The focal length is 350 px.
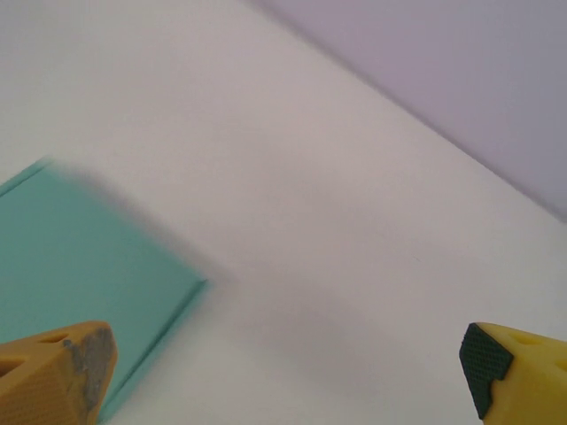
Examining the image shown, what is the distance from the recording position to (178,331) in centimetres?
27.0

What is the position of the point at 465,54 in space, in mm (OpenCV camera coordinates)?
(235, -206, 448)

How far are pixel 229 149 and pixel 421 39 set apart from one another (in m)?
0.30

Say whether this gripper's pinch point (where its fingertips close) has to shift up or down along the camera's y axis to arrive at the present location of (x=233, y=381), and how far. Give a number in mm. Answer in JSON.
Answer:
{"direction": "down", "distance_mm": 97}

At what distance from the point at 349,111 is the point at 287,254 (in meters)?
0.24

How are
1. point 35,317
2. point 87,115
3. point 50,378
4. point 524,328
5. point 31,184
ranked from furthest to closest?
1. point 524,328
2. point 87,115
3. point 31,184
4. point 35,317
5. point 50,378

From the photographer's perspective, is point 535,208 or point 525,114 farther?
point 535,208

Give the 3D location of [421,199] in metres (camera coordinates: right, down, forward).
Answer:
(0.177, -0.016, 0.450)

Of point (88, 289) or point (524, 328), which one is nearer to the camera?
point (88, 289)

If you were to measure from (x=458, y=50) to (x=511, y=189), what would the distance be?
0.24 meters

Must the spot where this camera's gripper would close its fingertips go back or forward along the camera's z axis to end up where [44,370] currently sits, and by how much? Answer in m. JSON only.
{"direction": "back", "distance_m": 0.024}

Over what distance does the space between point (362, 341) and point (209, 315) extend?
5.78 inches

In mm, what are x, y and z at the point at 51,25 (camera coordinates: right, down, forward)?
(-242, -194, 355)

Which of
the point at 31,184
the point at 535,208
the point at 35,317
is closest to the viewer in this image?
the point at 35,317

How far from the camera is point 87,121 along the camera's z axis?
1.054ft

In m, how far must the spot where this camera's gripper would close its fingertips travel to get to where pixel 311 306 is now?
0.24

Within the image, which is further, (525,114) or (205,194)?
(525,114)

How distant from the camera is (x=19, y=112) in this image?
30.1 cm

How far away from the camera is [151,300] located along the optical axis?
10.75 inches

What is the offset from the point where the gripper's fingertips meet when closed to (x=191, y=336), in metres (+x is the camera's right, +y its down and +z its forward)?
(-0.075, 0.063, 0.179)

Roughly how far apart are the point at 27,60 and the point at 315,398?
406 millimetres

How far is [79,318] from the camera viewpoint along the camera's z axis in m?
0.25

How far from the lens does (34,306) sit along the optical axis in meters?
0.24

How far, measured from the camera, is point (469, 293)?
16.04 inches

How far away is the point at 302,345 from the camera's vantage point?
0.30 metres

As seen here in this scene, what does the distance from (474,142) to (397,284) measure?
0.30 m

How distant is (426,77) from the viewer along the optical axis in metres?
0.49
